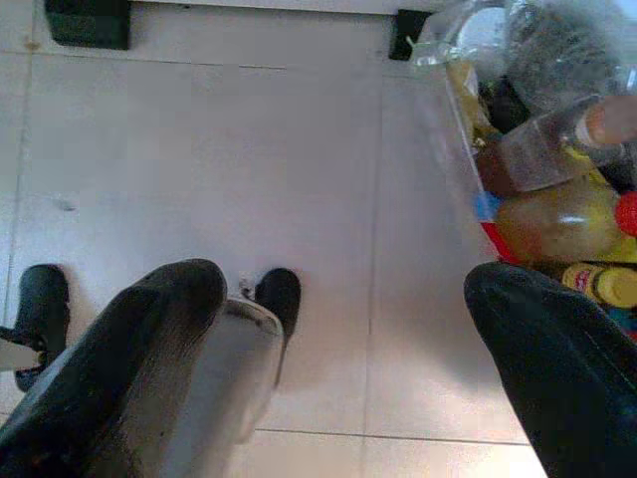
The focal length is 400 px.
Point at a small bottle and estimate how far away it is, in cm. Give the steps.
Location: (560, 144)
Endpoints: (550, 114), (574, 177)
Apparent size = √((574 - 550)² + (177 - 114)²) = 67 px
Actual size ≈ 6.6 cm
Depth = focal length · actual size / apparent size = 400 · 6.6 / 67 = 39.4 cm
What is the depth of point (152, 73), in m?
0.662
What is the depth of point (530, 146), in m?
0.403
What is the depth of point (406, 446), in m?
0.644
